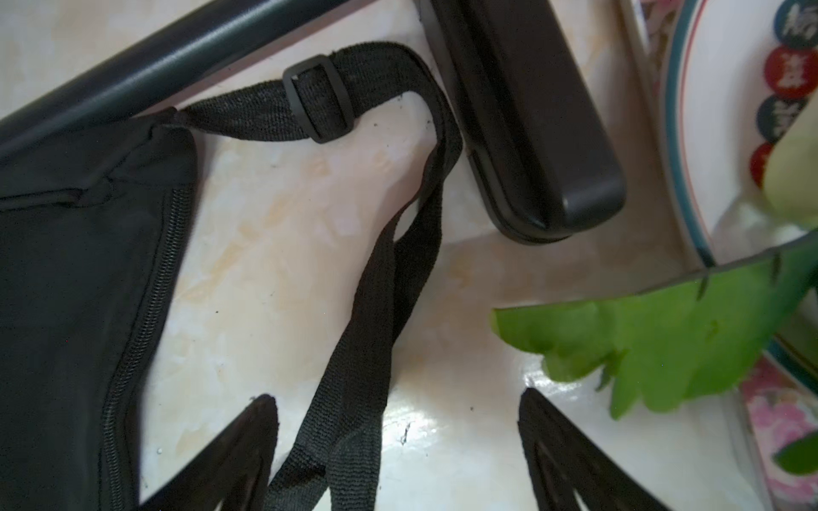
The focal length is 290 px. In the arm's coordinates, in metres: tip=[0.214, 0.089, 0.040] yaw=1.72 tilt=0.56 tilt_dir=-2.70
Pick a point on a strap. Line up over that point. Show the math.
Strap: at (333, 458)
Spot straight below the gripper: (413, 372)
Gap right in the image ≈ -0.035 m
Gap up in the image ≈ -0.035 m
Image right, in the arm's axes = (cos(yaw), sin(yaw)) = (cos(1.72), sin(1.72)) = (-0.149, 0.989)
Image up, in the arm's axes = (-sin(yaw), cos(yaw)) = (-0.989, -0.149)
Move = gap right * image right + gap up * image up = -0.035 * (-0.149, 0.989) + (-0.035) * (-0.989, -0.149) = (0.040, -0.029) m
Goal = tip + move = (0.214, 0.089) + (0.040, -0.029) = (0.254, 0.060) m
Length of the move = sqrt(0.040^2 + (-0.029)^2) = 0.049 m
Lined up to begin with (within 0.02 m)? 0.049 >= 0.02, so no
